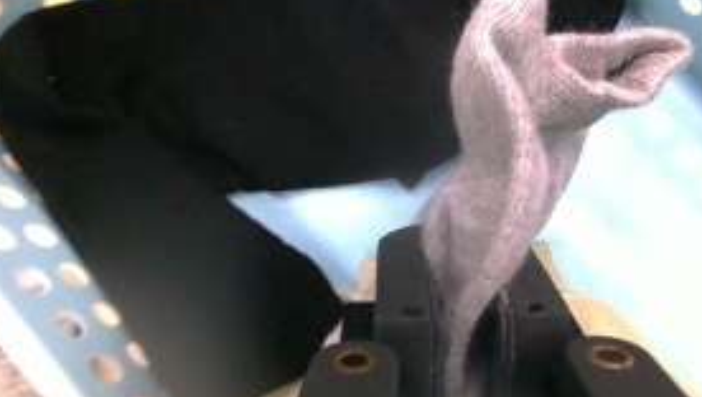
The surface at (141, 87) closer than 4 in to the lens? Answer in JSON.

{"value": false}

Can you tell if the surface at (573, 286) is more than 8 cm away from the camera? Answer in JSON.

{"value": true}

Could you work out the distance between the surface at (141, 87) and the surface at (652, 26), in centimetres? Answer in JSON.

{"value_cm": 18.6}

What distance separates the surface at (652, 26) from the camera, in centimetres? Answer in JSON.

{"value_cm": 19.4}

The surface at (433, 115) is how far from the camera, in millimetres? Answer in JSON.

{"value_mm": 189}

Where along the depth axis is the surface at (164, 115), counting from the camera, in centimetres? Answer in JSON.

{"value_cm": 21.0}

